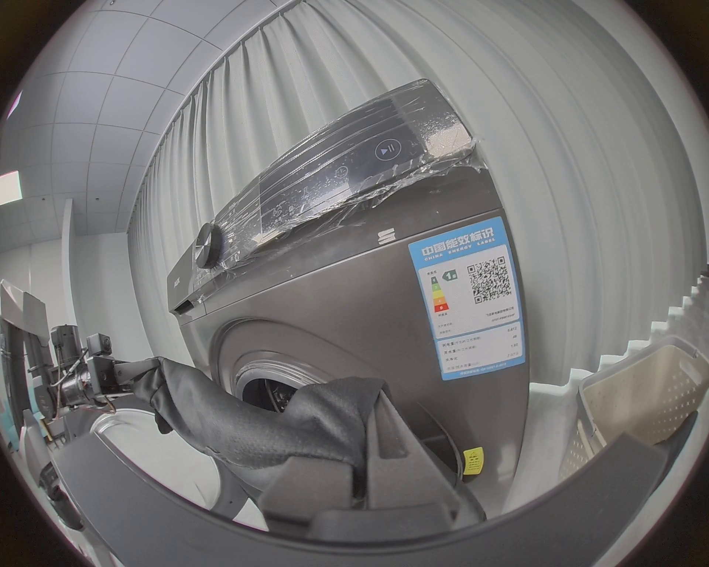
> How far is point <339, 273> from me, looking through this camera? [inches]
6.0
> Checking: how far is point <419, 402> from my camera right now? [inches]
5.9
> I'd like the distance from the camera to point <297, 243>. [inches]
6.3
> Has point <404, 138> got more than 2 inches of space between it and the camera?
yes
